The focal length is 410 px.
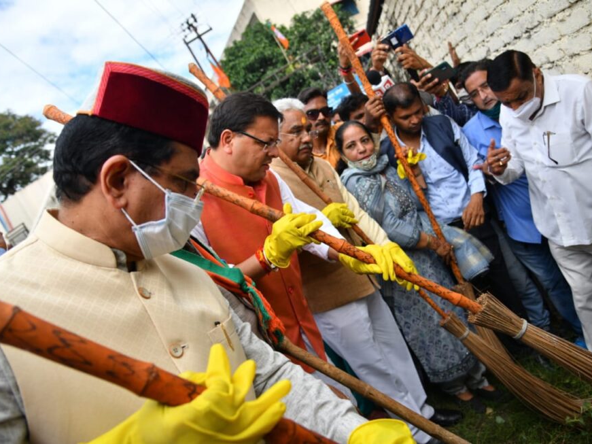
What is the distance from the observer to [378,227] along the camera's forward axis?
3414 mm

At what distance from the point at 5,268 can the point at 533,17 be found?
4.29 metres

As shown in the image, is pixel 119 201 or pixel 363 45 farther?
pixel 363 45

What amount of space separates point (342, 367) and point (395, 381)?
628mm

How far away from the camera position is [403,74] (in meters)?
10.3

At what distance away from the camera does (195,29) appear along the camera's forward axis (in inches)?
1043

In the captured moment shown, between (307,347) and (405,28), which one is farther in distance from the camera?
(405,28)

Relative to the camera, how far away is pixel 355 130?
12.1ft

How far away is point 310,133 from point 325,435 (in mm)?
3648

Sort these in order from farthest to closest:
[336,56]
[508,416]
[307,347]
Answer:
[336,56] > [508,416] > [307,347]

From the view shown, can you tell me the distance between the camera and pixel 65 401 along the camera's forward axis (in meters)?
0.98

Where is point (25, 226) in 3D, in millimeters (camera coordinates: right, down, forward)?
(-14903, 222, 22570)

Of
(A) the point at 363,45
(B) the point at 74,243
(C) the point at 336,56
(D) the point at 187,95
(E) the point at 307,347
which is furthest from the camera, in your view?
(C) the point at 336,56

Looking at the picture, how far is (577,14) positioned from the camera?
3.09m

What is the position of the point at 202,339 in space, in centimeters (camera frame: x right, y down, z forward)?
(-30, 38, 131)

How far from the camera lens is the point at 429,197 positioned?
391 cm

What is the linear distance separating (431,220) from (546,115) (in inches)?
46.0

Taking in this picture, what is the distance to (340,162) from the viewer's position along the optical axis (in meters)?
4.68

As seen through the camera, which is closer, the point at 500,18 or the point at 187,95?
the point at 187,95

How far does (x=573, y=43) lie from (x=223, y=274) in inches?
131

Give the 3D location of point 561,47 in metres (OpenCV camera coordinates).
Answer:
(2.21, -1.45, 3.39)

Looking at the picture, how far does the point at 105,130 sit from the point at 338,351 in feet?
8.09

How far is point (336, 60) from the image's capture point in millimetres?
18885
